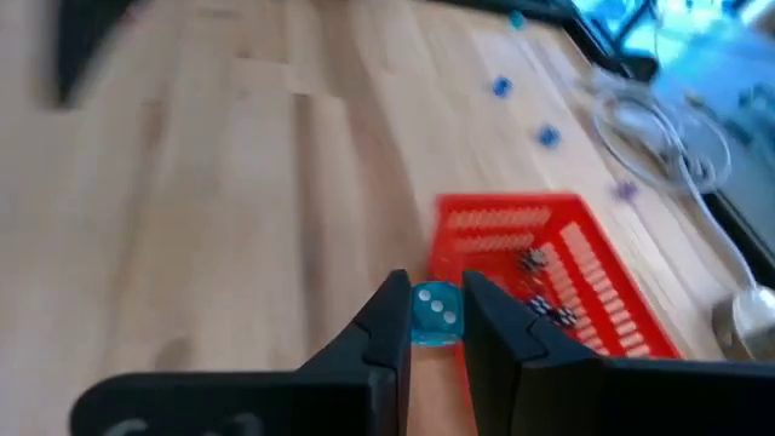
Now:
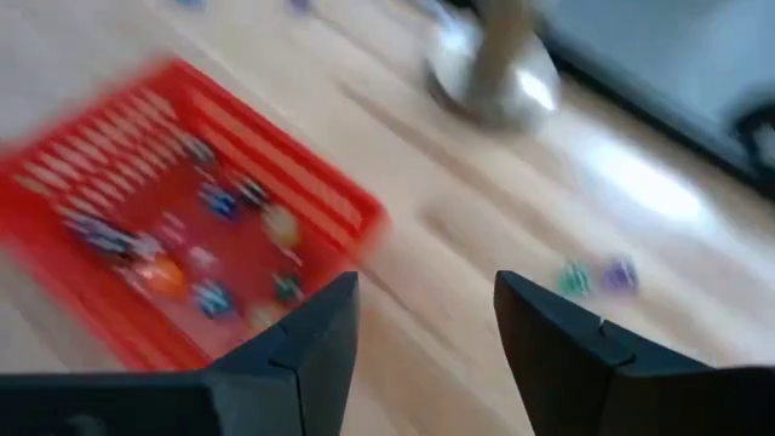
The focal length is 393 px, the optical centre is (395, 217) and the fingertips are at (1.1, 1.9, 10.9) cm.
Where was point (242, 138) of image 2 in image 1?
[583, 272]
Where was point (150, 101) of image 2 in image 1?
[540, 212]
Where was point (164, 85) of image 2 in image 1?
[559, 208]
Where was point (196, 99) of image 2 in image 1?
[568, 227]
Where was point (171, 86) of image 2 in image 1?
[562, 211]
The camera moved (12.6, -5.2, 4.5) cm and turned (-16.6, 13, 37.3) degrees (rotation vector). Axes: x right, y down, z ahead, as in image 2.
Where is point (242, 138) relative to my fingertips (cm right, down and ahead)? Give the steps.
In image 1: (583, 272)
Lens distortion: small
Corrected for the turn = (583, 272) rotated by (16.6, -13, -37.3) degrees = (453, 71)
Parallax in x = 453 - 242 = 211 px
Pixels from centre = 453 - 395 = 58 px
Depth = (focal length * move right - pixels from centre * move ahead) / parallax = (393 * 12.6 - 58 * 4.5) / 211 = (4951.8 - 261) / 211 = 4690.8 / 211 = 22.2 cm
Right of the camera = (x - centre x) * depth / focal length = (242 - 395) * 22.2 / 393 = -8.6 cm
Down from the camera = (y - centre y) * depth / focal length = (138 - 217) * 22.2 / 393 = -4.5 cm
From the fingertips = (right, down, depth) - fingertips = (-8.6, -4.5, 22.2) - (1.1, 1.9, 10.9) = (-9.7, -6.4, 11.3) cm
Between the fingers? no
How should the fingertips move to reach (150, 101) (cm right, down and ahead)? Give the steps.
In image 1: (540, 212)
Lens distortion: small
Corrected for the turn = (540, 212) rotated by (16.6, -13, -37.3) degrees = (388, 42)
Parallax in x = 388 - 150 = 238 px
Pixels from centre = 388 - 395 = -7 px
Depth = (focal length * move right - pixels from centre * move ahead) / parallax = (393 * 12.6 - (-7) * 4.5) / 238 = (4951.8 - (-31.5)) / 238 = 4983.3 / 238 = 20.9 cm
Right of the camera ~ -13.2 cm
Down from the camera ~ -6.3 cm
From the fingertips = (right, down, depth) - fingertips = (-13.2, -6.3, 20.9) - (1.1, 1.9, 10.9) = (-14.3, -8.2, 10.0) cm
Between the fingers? no
